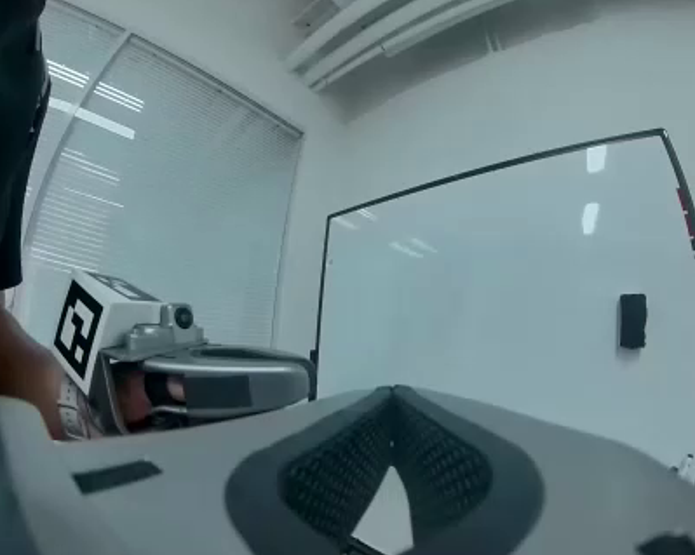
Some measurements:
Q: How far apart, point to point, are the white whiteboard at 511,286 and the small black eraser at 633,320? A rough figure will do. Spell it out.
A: Thirty centimetres
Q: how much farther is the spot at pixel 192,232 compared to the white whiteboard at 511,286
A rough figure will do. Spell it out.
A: Fifty-five centimetres
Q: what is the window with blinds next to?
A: the whiteboard
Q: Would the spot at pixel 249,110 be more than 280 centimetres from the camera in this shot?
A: Nope
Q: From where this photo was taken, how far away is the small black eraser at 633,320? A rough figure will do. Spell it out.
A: Thirty-six centimetres
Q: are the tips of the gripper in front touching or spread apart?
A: touching at the tips
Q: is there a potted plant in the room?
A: no, there isn't one
